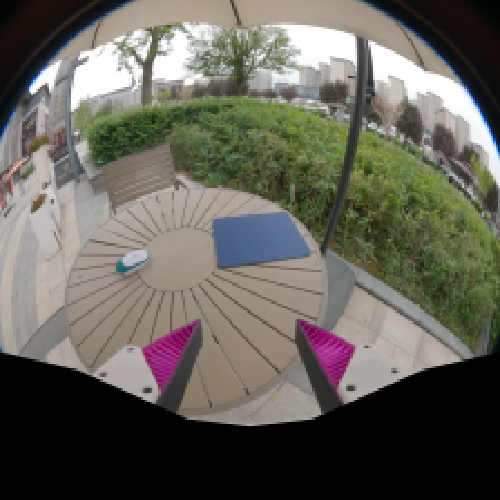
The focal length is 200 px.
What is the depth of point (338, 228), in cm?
150.6
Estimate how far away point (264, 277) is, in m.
0.461
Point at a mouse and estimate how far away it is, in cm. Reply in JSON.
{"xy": [135, 260], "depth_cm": 44.4}
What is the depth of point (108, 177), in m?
0.873
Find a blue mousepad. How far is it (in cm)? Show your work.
Location: (262, 237)
Opposite edges: (214, 243), (301, 233)
Span in the image = sqrt((301 - 214)^2 + (243 - 233)^2) = 88 px
Real span ≈ 25.9 cm
Distance = focal length * real span / span in the image = 200 * 25.9 / 88 = 58.9 cm
